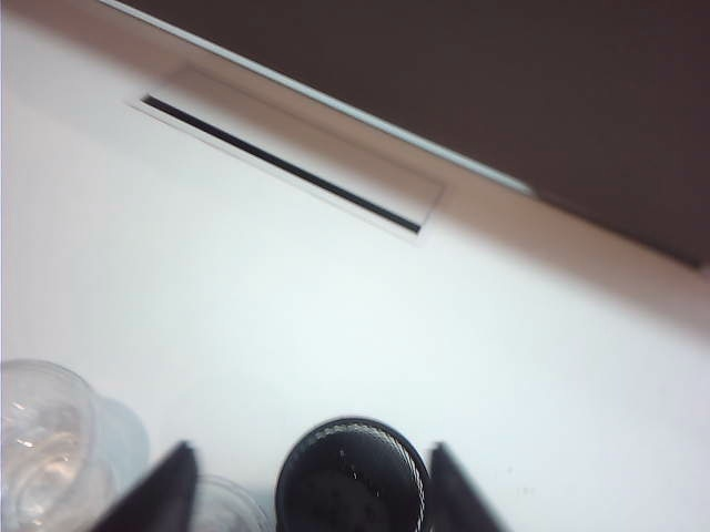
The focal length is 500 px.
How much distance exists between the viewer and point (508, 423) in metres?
0.439

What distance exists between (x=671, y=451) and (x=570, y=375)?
0.338ft

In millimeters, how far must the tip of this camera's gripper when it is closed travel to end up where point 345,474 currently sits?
295

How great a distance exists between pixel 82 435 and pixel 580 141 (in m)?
0.513

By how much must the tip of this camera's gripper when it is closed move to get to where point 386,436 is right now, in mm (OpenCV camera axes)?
(25, 71, 223)

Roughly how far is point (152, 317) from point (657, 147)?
0.505 m

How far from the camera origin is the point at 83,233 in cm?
48.6

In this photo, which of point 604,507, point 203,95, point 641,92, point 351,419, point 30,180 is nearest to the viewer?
point 351,419

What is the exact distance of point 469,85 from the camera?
54.7 centimetres

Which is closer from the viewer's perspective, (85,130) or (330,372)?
(330,372)

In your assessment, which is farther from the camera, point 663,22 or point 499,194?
point 499,194

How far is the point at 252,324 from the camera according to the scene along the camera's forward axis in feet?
1.498

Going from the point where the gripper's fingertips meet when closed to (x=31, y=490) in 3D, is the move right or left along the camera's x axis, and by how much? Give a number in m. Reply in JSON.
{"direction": "left", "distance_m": 0.152}

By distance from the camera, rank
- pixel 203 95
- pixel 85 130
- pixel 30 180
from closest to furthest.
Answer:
pixel 30 180 < pixel 85 130 < pixel 203 95

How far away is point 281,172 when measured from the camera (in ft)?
1.902

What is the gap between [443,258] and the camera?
54.1 cm

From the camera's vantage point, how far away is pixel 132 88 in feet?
2.048

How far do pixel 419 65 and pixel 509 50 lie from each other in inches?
3.96

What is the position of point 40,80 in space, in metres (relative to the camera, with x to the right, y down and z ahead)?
(-0.385, -0.221, 0.606)

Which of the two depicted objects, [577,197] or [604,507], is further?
[577,197]

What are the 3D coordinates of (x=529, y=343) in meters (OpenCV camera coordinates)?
(0.164, 0.077, 0.493)

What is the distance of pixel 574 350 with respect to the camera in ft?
1.628

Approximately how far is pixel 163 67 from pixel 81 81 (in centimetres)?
10.0

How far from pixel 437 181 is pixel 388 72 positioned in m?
0.138

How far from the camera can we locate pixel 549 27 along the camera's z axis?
46.4 cm

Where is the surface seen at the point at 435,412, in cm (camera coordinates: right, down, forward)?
(6.4, 12.8, 43.4)

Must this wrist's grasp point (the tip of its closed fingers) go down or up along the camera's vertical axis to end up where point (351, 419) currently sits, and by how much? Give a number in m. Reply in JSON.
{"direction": "down", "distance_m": 0.061}
